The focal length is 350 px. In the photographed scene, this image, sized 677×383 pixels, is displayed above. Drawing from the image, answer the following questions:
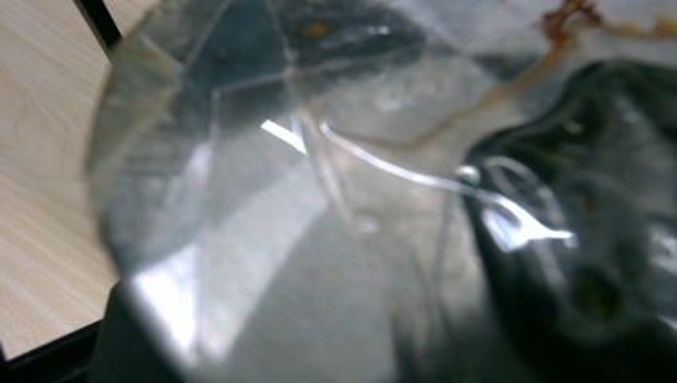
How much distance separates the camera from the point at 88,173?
7.31 inches

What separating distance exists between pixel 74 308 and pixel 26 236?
0.049 metres

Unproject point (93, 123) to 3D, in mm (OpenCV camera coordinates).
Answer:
(-139, -38, 196)

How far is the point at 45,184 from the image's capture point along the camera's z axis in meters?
0.182

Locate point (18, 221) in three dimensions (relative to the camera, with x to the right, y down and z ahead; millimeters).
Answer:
(-158, 15, 170)

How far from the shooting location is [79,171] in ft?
0.614

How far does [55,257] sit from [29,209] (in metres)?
0.035

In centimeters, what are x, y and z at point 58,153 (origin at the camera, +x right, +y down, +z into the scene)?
(-15.7, -2.1, 19.3)

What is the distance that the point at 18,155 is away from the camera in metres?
0.192

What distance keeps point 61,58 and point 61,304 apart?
7.12 inches

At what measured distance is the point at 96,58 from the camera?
238mm

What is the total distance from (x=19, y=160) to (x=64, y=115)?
3.6 cm

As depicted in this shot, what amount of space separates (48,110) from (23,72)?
4.7 centimetres

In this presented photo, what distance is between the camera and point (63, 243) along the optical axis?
164mm

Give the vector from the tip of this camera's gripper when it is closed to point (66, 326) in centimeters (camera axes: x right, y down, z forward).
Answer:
(-12.3, 5.0, 3.2)

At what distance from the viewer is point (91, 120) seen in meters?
0.207

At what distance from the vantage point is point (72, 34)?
0.252 metres

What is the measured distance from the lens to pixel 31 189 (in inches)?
7.09

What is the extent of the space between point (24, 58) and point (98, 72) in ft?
0.185
